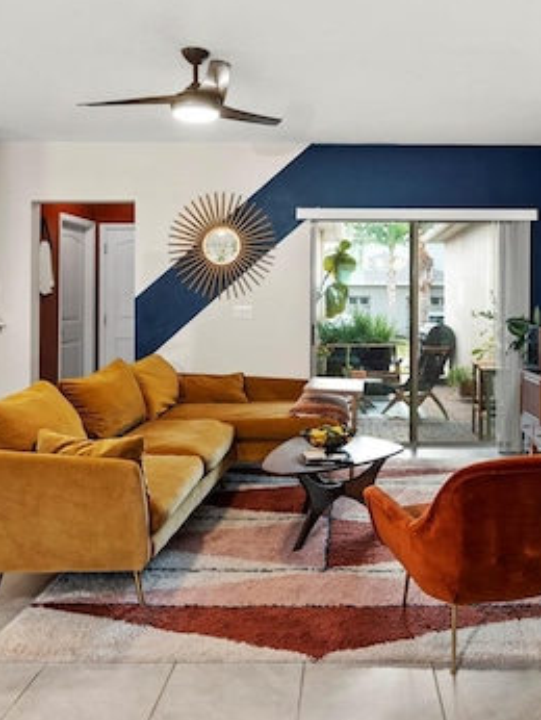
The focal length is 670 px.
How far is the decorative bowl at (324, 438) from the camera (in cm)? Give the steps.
Endpoints: (302, 434), (351, 436)
Physical span ≈ 27.2 cm
Span in the image = sqrt((351 - 302)^2 + (436 - 434)^2) = 49 px
Depth = focal length * physical span / span in the image = 670 * 27.2 / 49 = 371.9 cm
